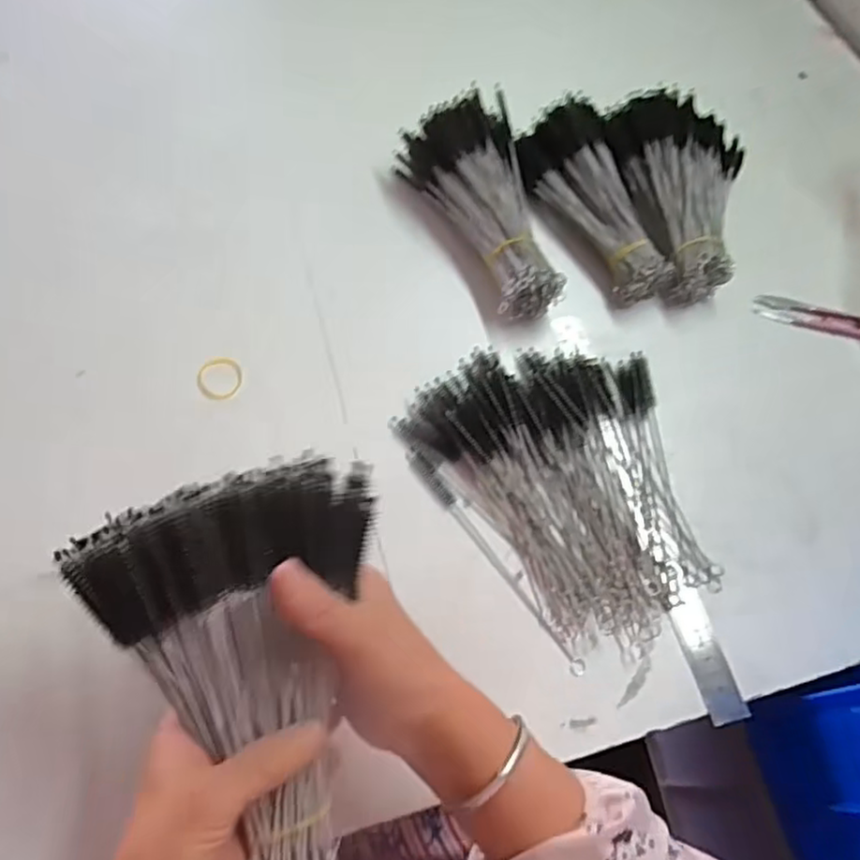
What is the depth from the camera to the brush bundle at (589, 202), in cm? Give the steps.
Edge pixels: (543, 113), (636, 304)
True span parallel to the image plane ≈ 19.8 cm
Span in the image = √((636 - 543)² + (304 - 113)²) = 212 px
Focal length ≈ 660 px
Distance = focal length × true span / span in the image = 660 × 19.8 / 212 = 61.6 cm
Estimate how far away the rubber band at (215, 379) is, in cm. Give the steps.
Edge pixels: (196, 378), (243, 378)
True span parallel to the image plane ≈ 3.8 cm
Span in the image = 243 - 196 = 47 px
Distance = focal length × true span / span in the image = 660 × 3.8 / 47 = 53.4 cm
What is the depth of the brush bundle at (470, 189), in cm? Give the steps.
Edge pixels: (445, 102), (522, 321)
True span parallel to the image plane ≈ 20.3 cm
Span in the image = √((522 - 445)² + (321 - 102)²) = 232 px
Distance = focal length × true span / span in the image = 660 × 20.3 / 232 = 57.8 cm
